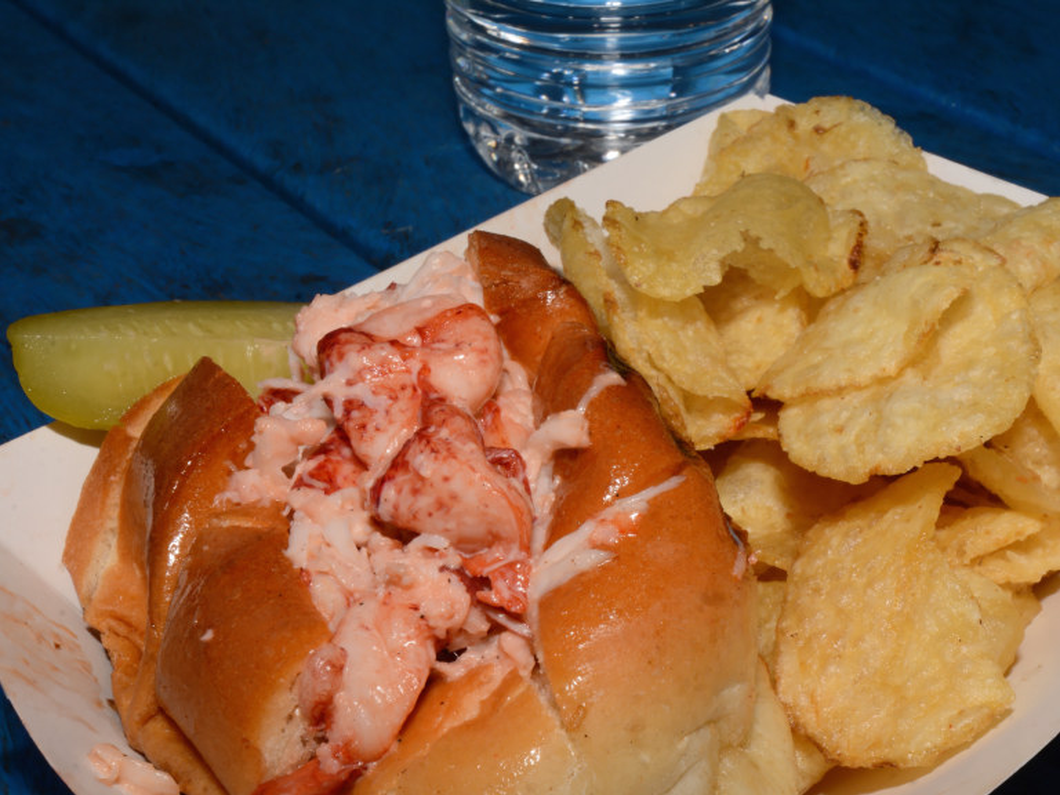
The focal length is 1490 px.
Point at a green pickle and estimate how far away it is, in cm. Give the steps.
Position in the image: (142, 352)
Edge pixels: (18, 371), (293, 330)
Size in pixels = √((293 - 18)² + (371 - 330)²) = 278 px
True size ≈ 5.7 cm
Distance = focal length × true size / size in pixels = 1490 × 5.7 / 278 = 30.6 cm
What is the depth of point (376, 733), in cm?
22.7
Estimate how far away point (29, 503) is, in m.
0.290
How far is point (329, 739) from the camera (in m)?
0.228
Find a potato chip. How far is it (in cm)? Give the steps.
Position in the image: (892, 634)
Edge pixels: (889, 486), (897, 763)
Size in pixels = √((897 - 889)² + (763 - 486)²) = 277 px
True size ≈ 4.9 cm
Distance = focal length × true size / size in pixels = 1490 × 4.9 / 277 = 26.4 cm
